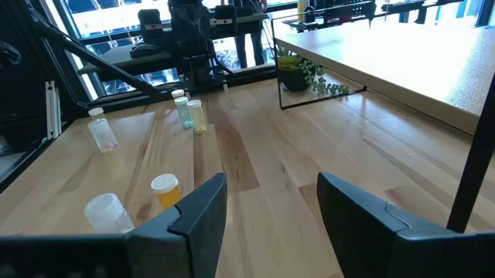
Tearing strips off a print of this image starting at its bottom, which of the yellow bottle at (165, 182) or the cap at (181, 100) is torn away first?
=> the yellow bottle
If the right side of the image is trimmed away right up to the gripper, is the cap at (181, 100) removed?
=> no
Cutting away the image from the top down, is the cap at (181, 100) gone before the yellow bottle at (165, 182)?
=> yes
